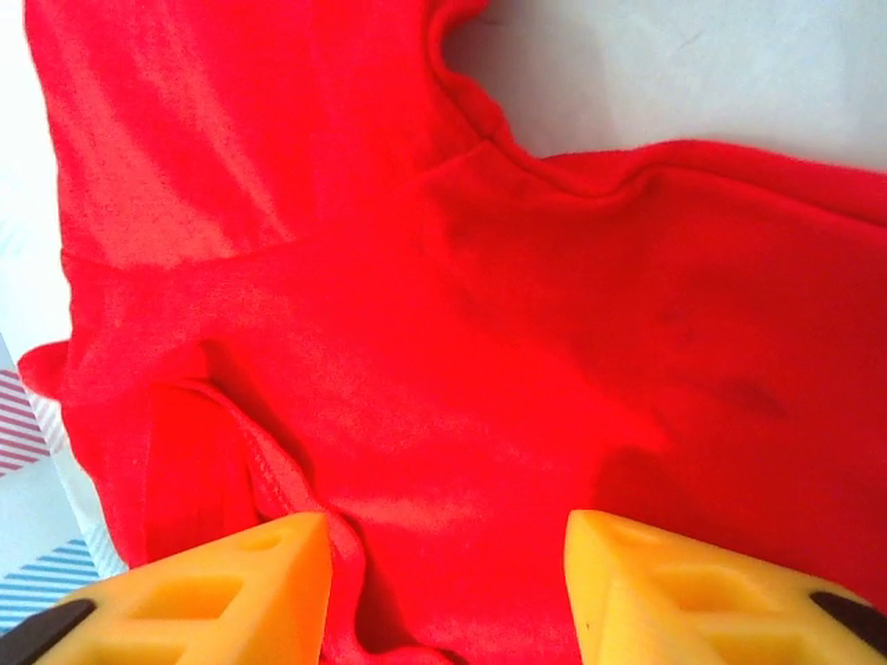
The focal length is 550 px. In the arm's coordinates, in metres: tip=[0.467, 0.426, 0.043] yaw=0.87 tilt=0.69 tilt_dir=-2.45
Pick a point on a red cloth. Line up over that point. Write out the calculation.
Red cloth: pixel (392, 322)
Going straight down, the gripper lands at: (511, 482)
Error right in the picture ~ -0.029 m
Error up in the picture ~ 0.028 m
Picture right, in the arm's axes = (cos(yaw), sin(yaw)) = (cos(0.87), sin(0.87)) = (0.645, 0.764)
Picture up, in the arm's axes = (-sin(yaw), cos(yaw)) = (-0.764, 0.645)
Move = error right * picture right + error up * picture up = -0.029 * (0.645, 0.764) + 0.028 * (-0.764, 0.645) = (-0.040, -0.004) m
New position = tip + move = (0.467, 0.426) + (-0.040, -0.004) = (0.427, 0.422) m
Distance to move = sqrt((-0.040)**2 + (-0.004)**2) = 0.040 m
Lined up to begin with (within 0.02 m)? 0.040 >= 0.02, so no
